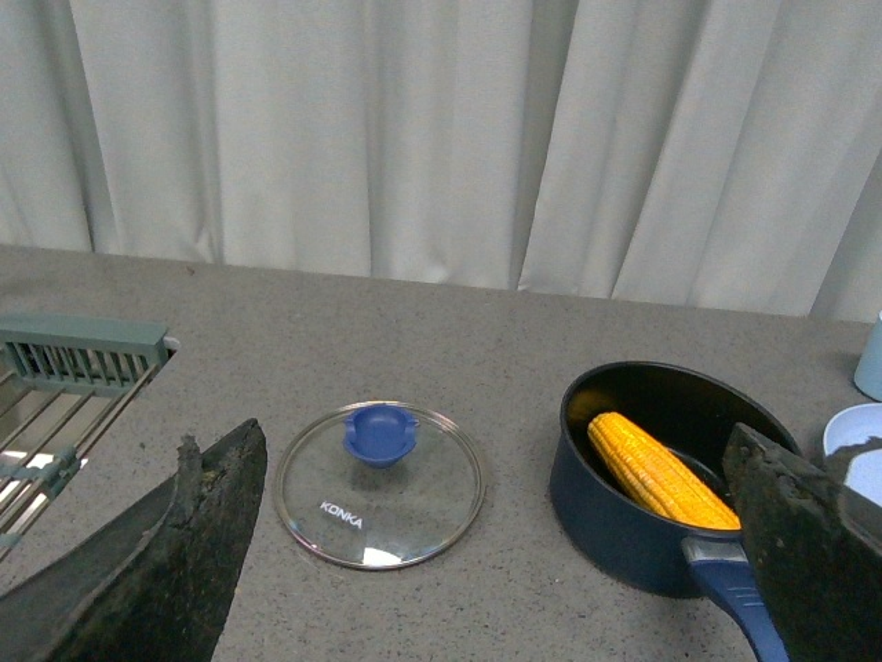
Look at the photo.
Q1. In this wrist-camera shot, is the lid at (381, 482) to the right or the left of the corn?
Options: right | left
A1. left

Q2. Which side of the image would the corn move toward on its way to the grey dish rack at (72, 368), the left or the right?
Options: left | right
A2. left

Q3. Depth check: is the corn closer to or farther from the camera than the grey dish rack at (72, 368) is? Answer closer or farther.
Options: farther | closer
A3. closer

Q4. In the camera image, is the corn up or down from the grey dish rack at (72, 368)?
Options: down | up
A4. down

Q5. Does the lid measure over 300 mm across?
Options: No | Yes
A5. No

